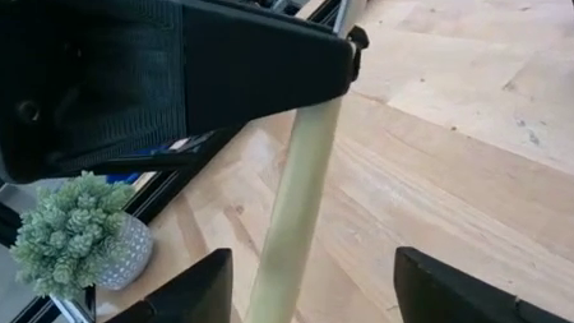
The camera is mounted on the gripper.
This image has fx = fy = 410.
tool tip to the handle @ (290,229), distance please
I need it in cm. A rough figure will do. 1 cm
